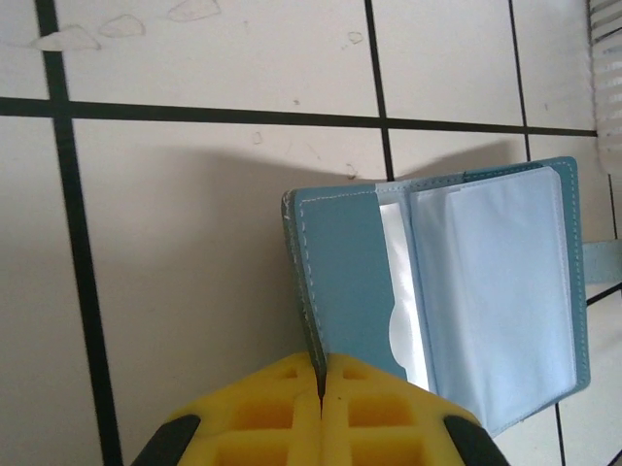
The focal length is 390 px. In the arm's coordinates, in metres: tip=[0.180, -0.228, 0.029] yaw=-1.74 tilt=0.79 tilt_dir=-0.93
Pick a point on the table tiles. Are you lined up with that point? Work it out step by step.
Table tiles: pixel (193, 292)
Spot straight below the gripper: (273, 358)
Gap right in the picture ~ -0.024 m
Gap up in the picture ~ 0.019 m
Picture right, in the arm's axes = (cos(yaw), sin(yaw)) = (cos(-1.74), sin(-1.74)) = (-0.168, -0.986)
Picture up, in the arm's axes = (-sin(yaw), cos(yaw)) = (0.986, -0.168)
Move = gap right * picture right + gap up * picture up = -0.024 * (-0.168, -0.986) + 0.019 * (0.986, -0.168) = (0.023, 0.020) m
Goal = tip + move = (0.180, -0.228) + (0.023, 0.020) = (0.203, -0.208) m
Distance to move = sqrt(0.023**2 + 0.020**2) = 0.030 m
Lined up (within 0.02 m)? 0.030 >= 0.02, so no
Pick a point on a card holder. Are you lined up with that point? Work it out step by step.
Card holder: pixel (340, 282)
Spot straight below the gripper: (273, 358)
Gap right in the picture ~ 0.005 m
Gap up in the picture ~ 0.022 m
Picture right, in the arm's axes = (cos(yaw), sin(yaw)) = (cos(-1.74), sin(-1.74)) = (-0.168, -0.986)
Picture up, in the arm's axes = (-sin(yaw), cos(yaw)) = (0.986, -0.168)
Move = gap right * picture right + gap up * picture up = 0.005 * (-0.168, -0.986) + 0.022 * (0.986, -0.168) = (0.021, -0.009) m
Goal = tip + move = (0.180, -0.228) + (0.021, -0.009) = (0.201, -0.237) m
Distance to move = sqrt(0.021**2 + (-0.009)**2) = 0.023 m
Lined up (within 0.02 m)? 0.023 >= 0.02, so no
